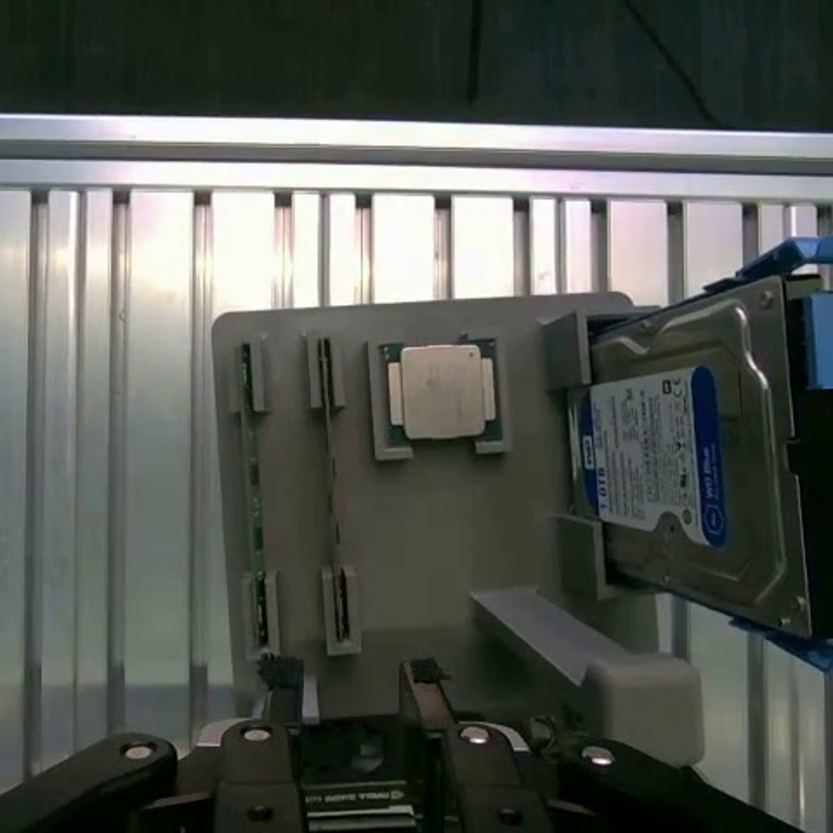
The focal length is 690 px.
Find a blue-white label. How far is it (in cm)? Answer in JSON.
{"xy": [649, 429], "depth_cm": 25.4}
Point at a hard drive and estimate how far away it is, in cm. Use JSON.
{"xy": [714, 455], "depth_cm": 21.8}
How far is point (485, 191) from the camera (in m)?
0.341
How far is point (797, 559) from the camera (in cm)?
18.6
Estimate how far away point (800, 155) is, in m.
0.346
